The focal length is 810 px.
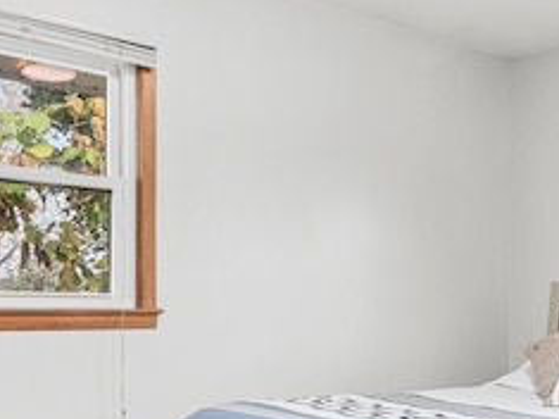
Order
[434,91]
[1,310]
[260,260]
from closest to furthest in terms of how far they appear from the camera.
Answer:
1. [1,310]
2. [260,260]
3. [434,91]

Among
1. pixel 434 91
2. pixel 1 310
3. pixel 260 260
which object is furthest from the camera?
pixel 434 91

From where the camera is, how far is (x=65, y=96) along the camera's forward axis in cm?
309

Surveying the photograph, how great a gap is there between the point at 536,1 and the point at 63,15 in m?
1.97

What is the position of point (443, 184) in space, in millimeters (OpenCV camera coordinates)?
(832, -120, 4071)

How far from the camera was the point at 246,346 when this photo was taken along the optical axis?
3313 millimetres

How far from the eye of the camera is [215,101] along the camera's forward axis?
3358mm

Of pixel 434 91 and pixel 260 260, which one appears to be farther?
pixel 434 91

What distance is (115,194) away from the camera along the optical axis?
3.12 metres

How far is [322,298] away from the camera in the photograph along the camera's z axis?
3.56 meters

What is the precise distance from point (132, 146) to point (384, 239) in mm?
1283

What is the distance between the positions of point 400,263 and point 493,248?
0.67 meters

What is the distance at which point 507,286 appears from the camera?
4278mm

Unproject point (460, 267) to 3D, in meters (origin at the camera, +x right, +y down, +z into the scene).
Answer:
(0.93, 0.30, 4.08)

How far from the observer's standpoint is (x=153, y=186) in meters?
3.15

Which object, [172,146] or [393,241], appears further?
[393,241]

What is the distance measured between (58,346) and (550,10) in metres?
2.55

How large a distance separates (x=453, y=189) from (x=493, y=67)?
745 millimetres

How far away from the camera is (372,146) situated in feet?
12.5

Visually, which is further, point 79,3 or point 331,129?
point 331,129

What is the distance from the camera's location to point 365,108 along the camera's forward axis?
382 cm

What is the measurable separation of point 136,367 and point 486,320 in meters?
1.97

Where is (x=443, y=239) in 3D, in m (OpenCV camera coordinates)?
(0.83, 0.15, 4.04)
